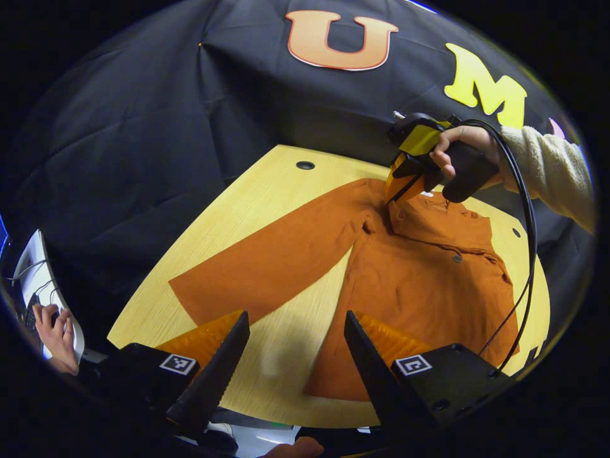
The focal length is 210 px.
Which has the lower depth value, point (364, 225) or point (166, 261)?
=> point (166, 261)
What's the distance to point (267, 95) from the camera position?
=> 481 mm
what is distance of point (286, 369) to the camera
=> 179 mm
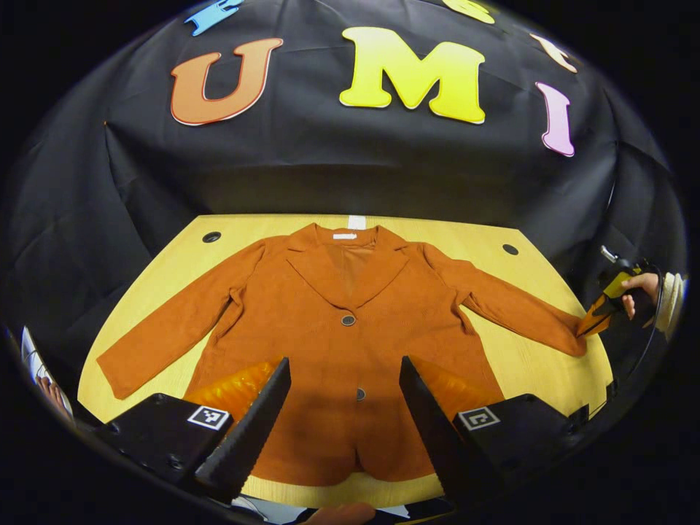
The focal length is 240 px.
Which has the lower depth value, point (259, 416) or point (269, 202)?
=> point (259, 416)
What's the distance to point (198, 342) from the camera position?
=> 297 mm
what is distance of point (280, 348) to the camera
=> 303 mm
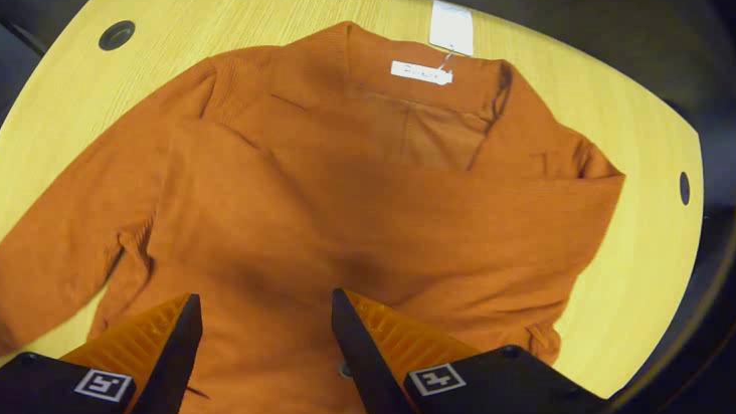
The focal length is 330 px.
Which has the lower depth value, point (432, 66) or point (515, 299)?
=> point (515, 299)
What's the distance to point (424, 192) from the camera position?
=> 245 mm
what is distance of point (169, 238) to the camera
=> 210 mm
